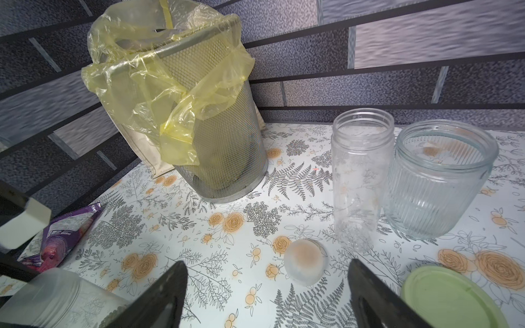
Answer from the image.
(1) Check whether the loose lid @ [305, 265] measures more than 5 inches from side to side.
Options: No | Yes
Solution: No
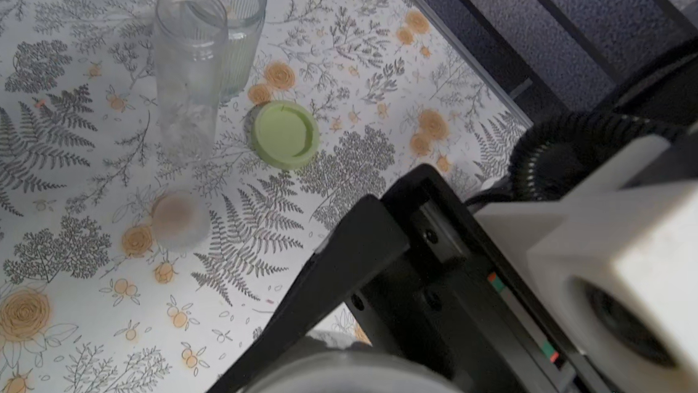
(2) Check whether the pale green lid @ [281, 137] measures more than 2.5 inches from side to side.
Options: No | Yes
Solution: Yes
